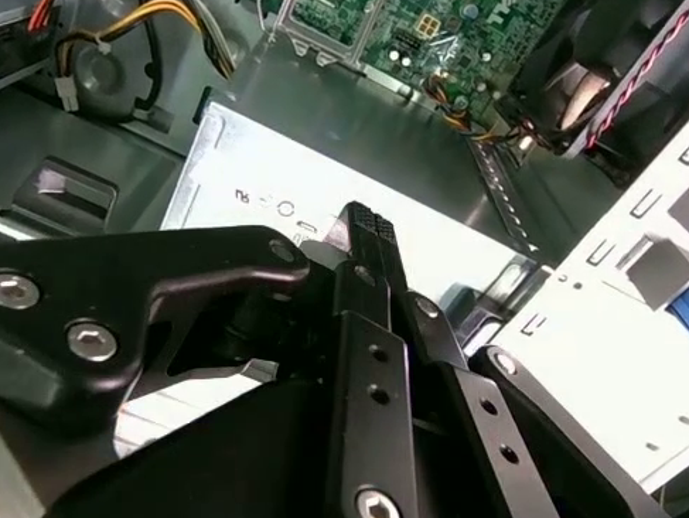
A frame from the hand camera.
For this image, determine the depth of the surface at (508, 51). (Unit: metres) It's 0.316 metres away.
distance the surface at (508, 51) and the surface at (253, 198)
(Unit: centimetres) Best guess: 18.7 centimetres.
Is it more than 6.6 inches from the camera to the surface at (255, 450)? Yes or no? No
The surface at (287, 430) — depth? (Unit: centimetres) Maybe 8.0 centimetres.
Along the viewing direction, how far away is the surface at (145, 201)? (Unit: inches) 11.9 inches or so.
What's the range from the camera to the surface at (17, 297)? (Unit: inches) Around 2.8 inches.
